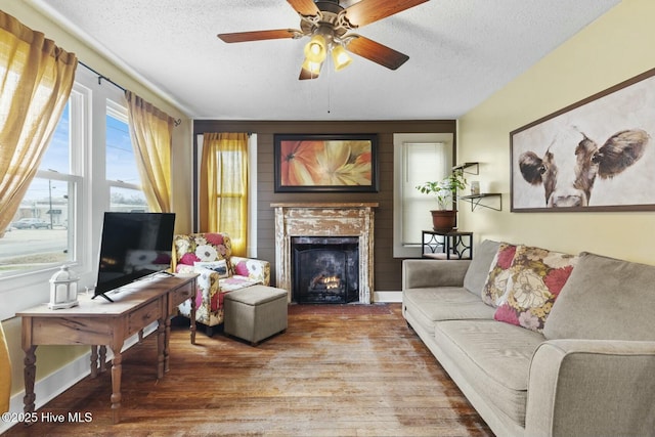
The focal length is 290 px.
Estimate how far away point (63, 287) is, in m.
1.713
